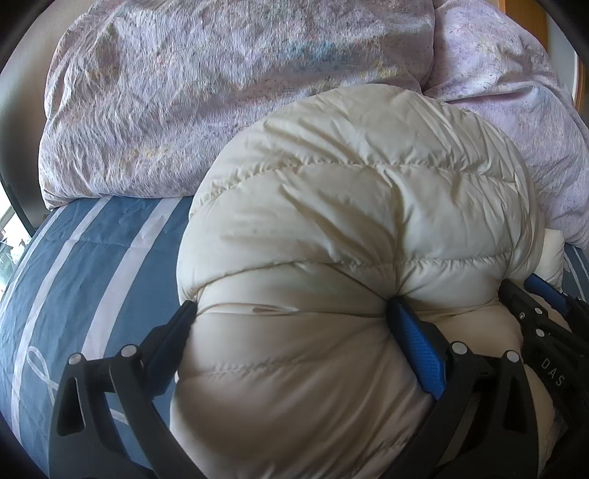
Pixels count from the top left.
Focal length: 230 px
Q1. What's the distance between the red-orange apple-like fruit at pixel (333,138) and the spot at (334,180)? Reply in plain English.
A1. I can't see the red-orange apple-like fruit here.

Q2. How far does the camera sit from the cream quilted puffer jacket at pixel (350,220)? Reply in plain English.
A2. In this image, the depth of the cream quilted puffer jacket at pixel (350,220) is roughly 8.4 cm.

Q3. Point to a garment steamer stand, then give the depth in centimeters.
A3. The camera can't see the garment steamer stand from here.

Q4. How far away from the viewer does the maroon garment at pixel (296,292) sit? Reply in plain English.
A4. I don't see the maroon garment anywhere in the frame.

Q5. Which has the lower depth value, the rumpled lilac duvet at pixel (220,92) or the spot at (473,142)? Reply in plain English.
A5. When the rumpled lilac duvet at pixel (220,92) and the spot at (473,142) are compared by distance to the camera, the closer is the spot at (473,142).

